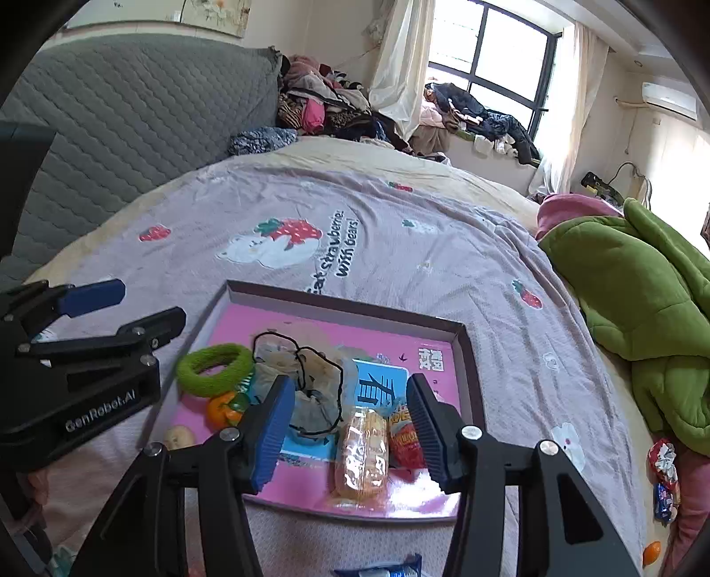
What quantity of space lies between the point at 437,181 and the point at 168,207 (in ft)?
3.017

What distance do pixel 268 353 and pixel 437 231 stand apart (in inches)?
17.69

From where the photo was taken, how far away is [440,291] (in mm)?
402

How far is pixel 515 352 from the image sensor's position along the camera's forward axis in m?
0.333

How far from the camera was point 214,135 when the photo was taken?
0.815m

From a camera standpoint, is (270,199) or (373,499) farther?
(270,199)

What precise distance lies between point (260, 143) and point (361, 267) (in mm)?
901

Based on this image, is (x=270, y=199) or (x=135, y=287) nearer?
(x=135, y=287)

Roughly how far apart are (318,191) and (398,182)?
13.58 inches

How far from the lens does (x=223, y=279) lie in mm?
347

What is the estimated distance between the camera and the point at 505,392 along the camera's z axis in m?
0.285

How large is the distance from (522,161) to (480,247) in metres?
2.405

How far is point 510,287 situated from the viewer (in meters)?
0.434

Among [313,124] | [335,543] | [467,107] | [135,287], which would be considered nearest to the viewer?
[335,543]

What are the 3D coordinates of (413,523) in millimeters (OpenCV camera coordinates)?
(52, 180, 175)

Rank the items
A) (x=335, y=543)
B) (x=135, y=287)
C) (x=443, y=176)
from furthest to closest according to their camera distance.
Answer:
(x=443, y=176)
(x=135, y=287)
(x=335, y=543)

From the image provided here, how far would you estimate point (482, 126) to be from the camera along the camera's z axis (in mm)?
1952

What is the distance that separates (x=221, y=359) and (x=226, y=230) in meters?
0.277

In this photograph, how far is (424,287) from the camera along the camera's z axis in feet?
1.327

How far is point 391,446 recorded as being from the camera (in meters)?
0.206

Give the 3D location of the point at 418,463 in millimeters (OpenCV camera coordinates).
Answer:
(53, 122, 190)

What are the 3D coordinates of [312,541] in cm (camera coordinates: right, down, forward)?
(-3.1, 17.9, 15.3)

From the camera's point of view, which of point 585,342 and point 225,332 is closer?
point 225,332
